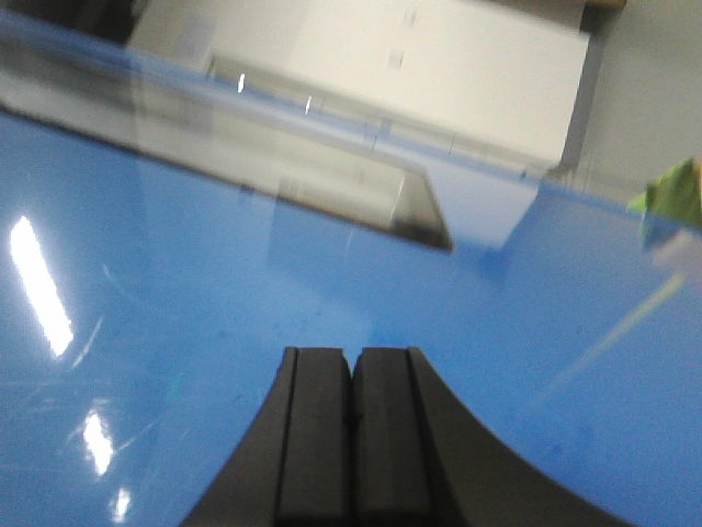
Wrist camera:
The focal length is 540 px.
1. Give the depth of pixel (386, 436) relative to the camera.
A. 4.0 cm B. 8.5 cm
B.
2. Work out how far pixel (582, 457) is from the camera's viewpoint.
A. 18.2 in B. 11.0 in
B.
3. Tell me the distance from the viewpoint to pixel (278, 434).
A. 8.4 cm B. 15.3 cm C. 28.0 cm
A.
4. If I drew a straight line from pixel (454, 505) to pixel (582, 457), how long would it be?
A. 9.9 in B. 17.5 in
A.
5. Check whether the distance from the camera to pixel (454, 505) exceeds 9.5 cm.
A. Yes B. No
B.
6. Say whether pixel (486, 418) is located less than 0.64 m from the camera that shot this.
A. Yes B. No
A.
